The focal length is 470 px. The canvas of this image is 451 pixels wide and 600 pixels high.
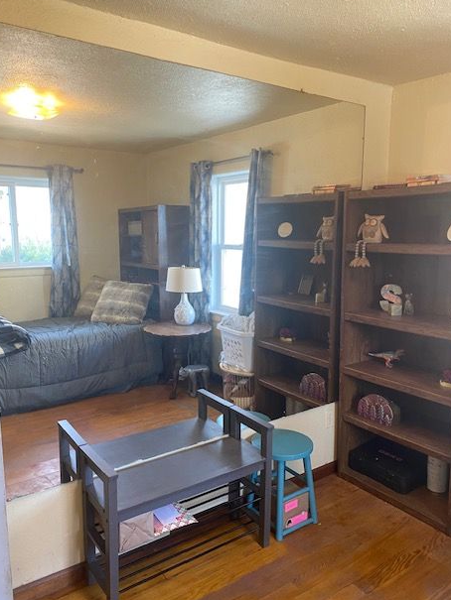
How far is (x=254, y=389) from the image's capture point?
9.72ft

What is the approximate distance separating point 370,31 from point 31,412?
7.20 ft

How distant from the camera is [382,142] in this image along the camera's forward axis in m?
2.84

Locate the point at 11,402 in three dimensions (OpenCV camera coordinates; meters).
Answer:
(-0.93, 0.44, 2.06)

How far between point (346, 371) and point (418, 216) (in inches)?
37.1

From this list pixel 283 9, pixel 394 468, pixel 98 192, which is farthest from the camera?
pixel 394 468

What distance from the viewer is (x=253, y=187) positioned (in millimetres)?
2654

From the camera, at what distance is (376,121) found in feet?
9.19

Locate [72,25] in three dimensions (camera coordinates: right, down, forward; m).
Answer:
(-0.57, -1.02, 1.77)

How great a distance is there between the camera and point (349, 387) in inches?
107

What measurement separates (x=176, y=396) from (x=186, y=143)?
1.33 metres

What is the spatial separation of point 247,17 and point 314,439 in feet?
6.97

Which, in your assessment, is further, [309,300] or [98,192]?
[309,300]

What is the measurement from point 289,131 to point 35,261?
1515mm

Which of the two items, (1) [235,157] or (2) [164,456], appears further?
(1) [235,157]

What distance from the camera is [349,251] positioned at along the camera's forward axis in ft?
8.44

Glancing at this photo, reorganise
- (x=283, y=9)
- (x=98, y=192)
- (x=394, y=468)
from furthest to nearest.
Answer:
(x=394, y=468) → (x=98, y=192) → (x=283, y=9)

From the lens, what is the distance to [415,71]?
8.23ft

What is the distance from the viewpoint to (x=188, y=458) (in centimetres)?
203

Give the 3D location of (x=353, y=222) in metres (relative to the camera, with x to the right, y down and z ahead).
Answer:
(0.70, -0.42, 2.59)

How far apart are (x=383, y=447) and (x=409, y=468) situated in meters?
0.25

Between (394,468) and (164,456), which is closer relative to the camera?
(164,456)

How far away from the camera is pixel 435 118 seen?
259cm
